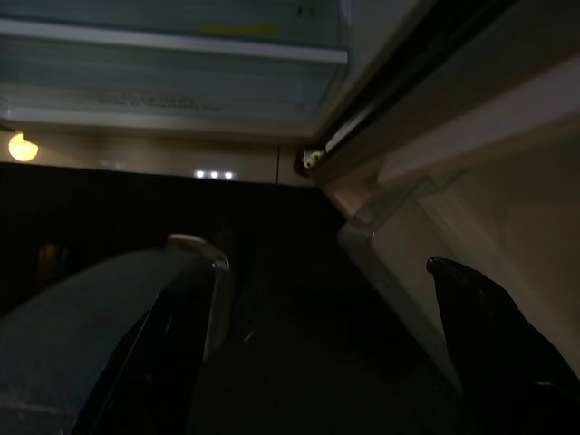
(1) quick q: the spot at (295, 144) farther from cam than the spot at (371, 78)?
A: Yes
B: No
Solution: A
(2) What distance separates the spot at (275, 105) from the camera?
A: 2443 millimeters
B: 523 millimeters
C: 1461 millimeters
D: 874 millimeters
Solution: B
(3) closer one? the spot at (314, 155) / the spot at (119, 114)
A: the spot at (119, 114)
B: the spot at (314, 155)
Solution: A
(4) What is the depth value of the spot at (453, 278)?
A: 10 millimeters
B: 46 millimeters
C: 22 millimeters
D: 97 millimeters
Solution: D
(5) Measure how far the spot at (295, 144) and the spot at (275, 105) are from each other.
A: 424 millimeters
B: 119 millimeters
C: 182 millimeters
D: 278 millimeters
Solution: C
